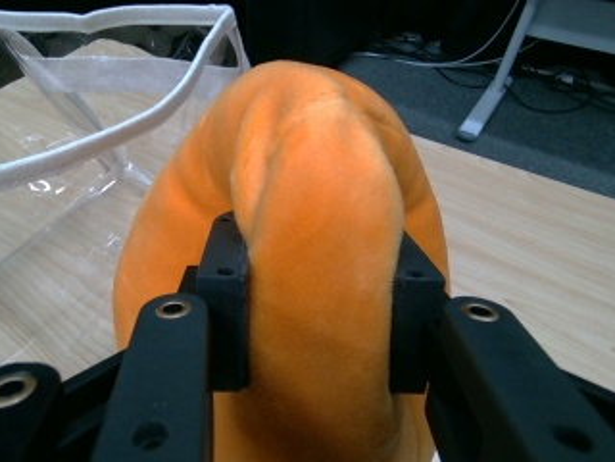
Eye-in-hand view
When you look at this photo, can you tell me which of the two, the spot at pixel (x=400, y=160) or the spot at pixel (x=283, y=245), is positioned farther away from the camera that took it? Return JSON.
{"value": "spot at pixel (x=400, y=160)"}
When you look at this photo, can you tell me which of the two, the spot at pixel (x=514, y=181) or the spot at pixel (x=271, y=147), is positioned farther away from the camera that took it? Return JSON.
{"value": "spot at pixel (x=514, y=181)"}
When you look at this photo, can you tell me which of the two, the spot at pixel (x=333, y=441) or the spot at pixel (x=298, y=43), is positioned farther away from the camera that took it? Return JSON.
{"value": "spot at pixel (x=298, y=43)"}
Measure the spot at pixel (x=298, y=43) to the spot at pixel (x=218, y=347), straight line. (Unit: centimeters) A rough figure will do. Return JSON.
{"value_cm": 158}
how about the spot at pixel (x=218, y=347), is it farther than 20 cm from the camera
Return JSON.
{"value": false}
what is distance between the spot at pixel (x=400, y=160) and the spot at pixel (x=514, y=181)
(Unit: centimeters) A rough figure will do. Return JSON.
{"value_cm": 39}
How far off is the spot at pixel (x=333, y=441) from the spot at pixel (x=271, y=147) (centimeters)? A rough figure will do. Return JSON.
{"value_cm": 6}
